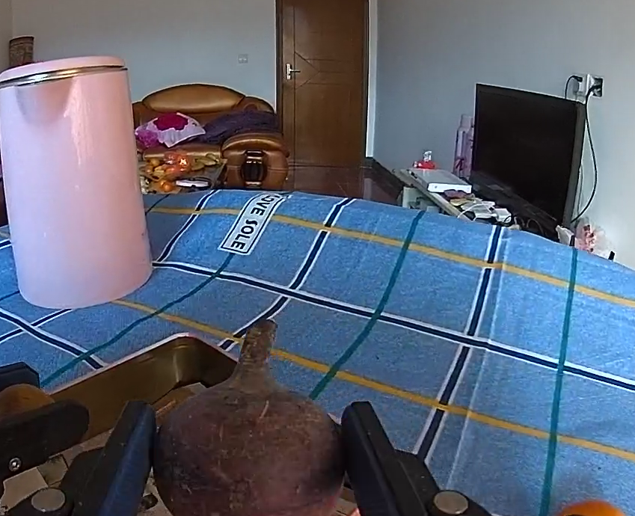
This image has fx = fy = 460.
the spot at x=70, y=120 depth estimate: 312 millimeters
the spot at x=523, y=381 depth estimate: 299 millimeters
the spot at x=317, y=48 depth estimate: 4044 millimeters
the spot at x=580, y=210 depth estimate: 1521 millimeters
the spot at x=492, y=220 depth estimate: 1698 millimeters
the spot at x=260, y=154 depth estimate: 3247 millimeters
